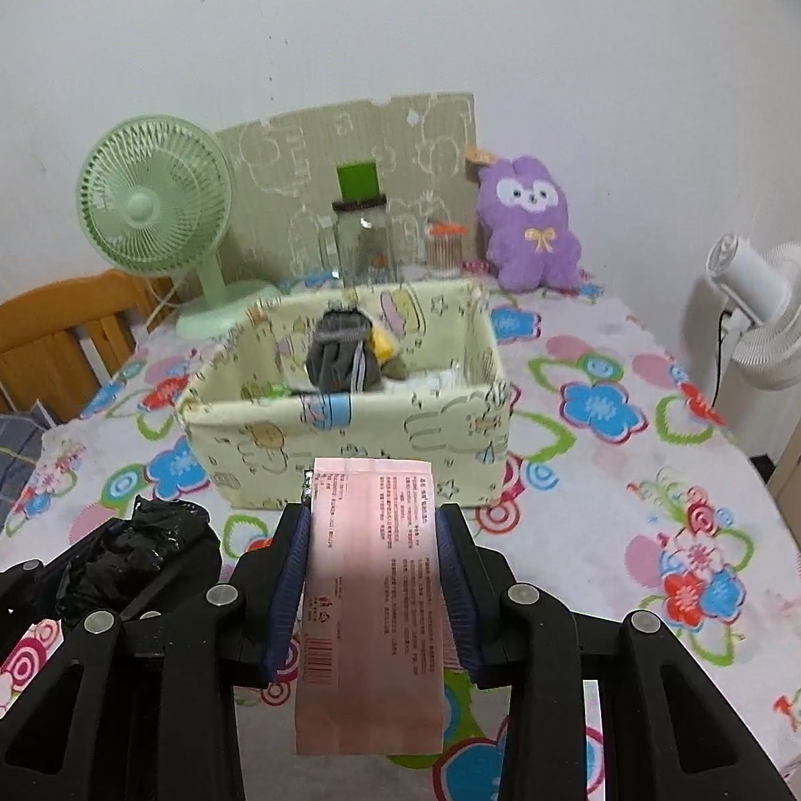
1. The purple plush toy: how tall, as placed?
around 152 millimeters
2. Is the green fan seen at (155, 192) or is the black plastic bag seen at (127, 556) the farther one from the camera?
the green fan
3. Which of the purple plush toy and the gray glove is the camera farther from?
the purple plush toy
